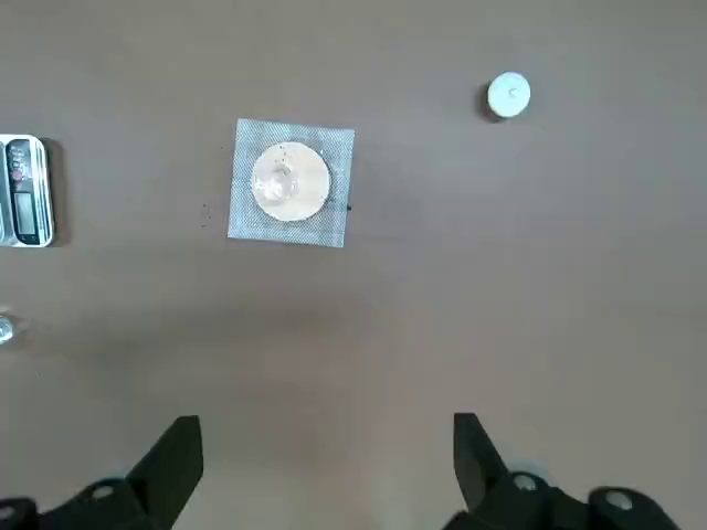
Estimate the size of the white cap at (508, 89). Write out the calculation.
True size ~ 5.3 cm
Edge pixels: (508, 72), (508, 117)
Size in pixels = 117 - 72 = 45 px
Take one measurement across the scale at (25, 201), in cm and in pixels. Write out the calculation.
True size ~ 14.8 cm
Edge pixels: (27, 135), (27, 246)
Size in pixels = 246 - 135 = 111 px
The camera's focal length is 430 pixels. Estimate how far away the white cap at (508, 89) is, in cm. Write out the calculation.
Distance from the camera = focal length * true size / size in pixels = 430 * 5.3 / 45 = 50.6 cm
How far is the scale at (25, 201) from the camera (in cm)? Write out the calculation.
Distance from the camera = focal length * true size / size in pixels = 430 * 14.8 / 111 = 57.3 cm
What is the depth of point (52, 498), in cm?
66.8
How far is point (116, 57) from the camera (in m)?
0.560
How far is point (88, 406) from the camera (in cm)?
64.2
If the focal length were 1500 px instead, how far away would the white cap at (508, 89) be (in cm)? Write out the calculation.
Distance from the camera = focal length * true size / size in pixels = 1500 * 5.3 / 45 = 176.7 cm
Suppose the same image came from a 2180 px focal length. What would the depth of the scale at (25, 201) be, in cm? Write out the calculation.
Distance from the camera = focal length * true size / size in pixels = 2180 * 14.8 / 111 = 290.7 cm
